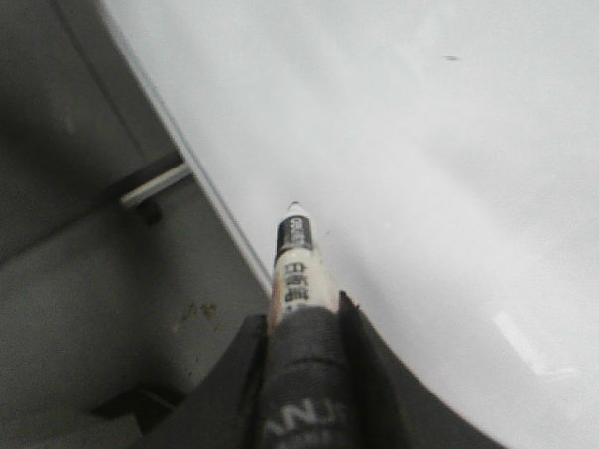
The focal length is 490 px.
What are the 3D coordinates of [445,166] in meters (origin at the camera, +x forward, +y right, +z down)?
(0.291, 0.087, -0.035)

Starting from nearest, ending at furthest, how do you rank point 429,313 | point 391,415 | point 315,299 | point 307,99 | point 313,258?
point 391,415
point 315,299
point 313,258
point 429,313
point 307,99

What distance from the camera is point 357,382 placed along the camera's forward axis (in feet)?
0.274

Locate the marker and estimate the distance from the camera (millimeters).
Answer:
(297,259), 147 millimeters

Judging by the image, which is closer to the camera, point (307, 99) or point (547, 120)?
point (547, 120)

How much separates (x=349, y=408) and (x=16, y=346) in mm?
1316

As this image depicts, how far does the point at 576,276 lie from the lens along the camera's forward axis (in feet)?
0.812

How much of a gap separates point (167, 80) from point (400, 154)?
0.991 ft

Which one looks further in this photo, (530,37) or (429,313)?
(429,313)

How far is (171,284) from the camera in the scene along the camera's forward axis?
120.6 cm

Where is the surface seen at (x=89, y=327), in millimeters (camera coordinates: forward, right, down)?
(1178, -501, 246)

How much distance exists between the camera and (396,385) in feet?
0.257

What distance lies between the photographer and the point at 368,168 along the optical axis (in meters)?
0.335

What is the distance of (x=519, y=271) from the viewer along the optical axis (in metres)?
0.269

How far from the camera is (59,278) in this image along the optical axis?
4.039 feet

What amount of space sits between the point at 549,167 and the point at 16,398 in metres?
1.244

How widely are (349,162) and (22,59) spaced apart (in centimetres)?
73.5

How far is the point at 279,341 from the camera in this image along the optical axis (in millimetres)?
97
